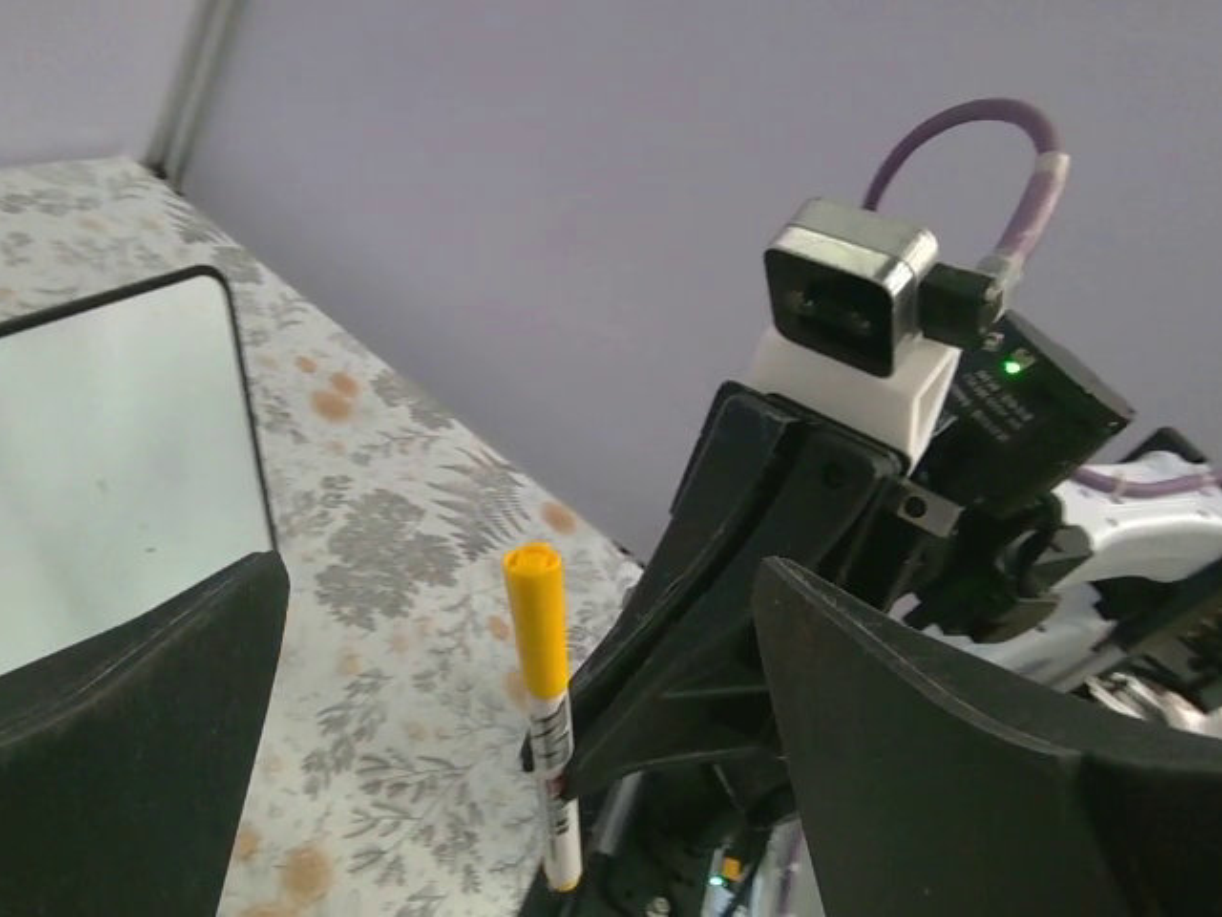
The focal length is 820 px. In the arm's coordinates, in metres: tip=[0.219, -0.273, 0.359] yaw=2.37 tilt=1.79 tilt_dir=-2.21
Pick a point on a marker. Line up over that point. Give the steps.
Marker: pixel (533, 572)
Spot straight below the gripper: below the picture
Offset right in the picture ≈ 0.009 m
Offset up in the picture ≈ 0.013 m
Picture right, in the arm's axes = (cos(yaw), sin(yaw)) = (cos(2.37), sin(2.37)) = (-0.717, 0.697)
Picture up, in the arm's axes = (-sin(yaw), cos(yaw)) = (-0.697, -0.717)
Move = offset right × picture right + offset up × picture up = 0.009 × (-0.717, 0.697) + 0.013 × (-0.697, -0.717) = (-0.016, -0.003) m
New position = tip + move = (0.219, -0.273) + (-0.016, -0.003) = (0.203, -0.276) m
Distance to move = √((-0.016)² + (-0.003)²) = 0.016 m
Lined up already (within 0.02 m)? 0.016 < 0.02, so yes
